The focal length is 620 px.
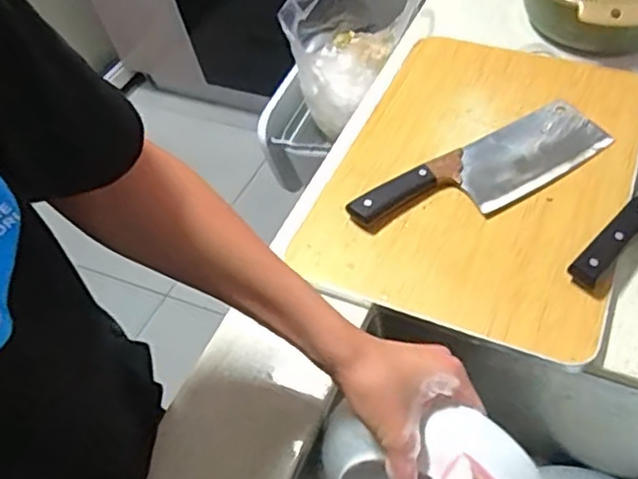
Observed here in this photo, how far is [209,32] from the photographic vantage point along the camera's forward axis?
1.85m

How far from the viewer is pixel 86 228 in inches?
16.73

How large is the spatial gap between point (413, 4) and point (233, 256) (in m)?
0.50

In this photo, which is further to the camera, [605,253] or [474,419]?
[605,253]

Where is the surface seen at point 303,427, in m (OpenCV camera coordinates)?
(-0.010, 0.147, 0.507)

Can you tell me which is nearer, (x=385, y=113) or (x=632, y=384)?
(x=632, y=384)

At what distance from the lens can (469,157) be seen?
631mm

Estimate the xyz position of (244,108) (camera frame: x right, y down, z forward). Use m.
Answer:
(-0.221, -0.398, 1.895)

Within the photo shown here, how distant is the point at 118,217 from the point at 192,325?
0.45 m

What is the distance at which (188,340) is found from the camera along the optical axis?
830mm

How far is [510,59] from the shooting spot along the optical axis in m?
0.73

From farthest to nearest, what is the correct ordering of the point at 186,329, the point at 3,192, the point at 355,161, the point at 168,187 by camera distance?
the point at 186,329 > the point at 355,161 > the point at 168,187 > the point at 3,192

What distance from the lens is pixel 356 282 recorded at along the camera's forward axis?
1.873 ft

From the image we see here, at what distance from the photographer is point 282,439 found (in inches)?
19.92

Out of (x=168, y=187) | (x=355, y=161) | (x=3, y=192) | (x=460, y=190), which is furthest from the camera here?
(x=355, y=161)

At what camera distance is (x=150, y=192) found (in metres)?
0.42

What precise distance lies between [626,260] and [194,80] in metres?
1.55

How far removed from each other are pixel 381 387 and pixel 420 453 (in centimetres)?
5.5

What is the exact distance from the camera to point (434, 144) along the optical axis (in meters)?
0.66

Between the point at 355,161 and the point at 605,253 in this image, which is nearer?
the point at 605,253

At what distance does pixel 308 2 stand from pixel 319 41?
0.241ft

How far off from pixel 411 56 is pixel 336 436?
486 mm

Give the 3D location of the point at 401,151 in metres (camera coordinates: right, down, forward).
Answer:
(0.090, -0.095, 0.656)
